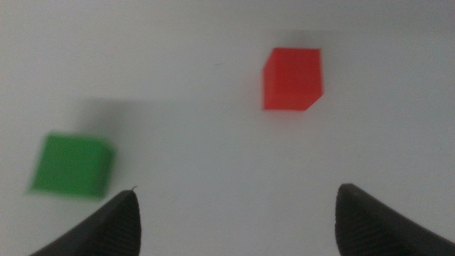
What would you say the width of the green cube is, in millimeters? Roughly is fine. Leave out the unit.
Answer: 65
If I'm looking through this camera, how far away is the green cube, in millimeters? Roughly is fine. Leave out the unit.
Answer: 279
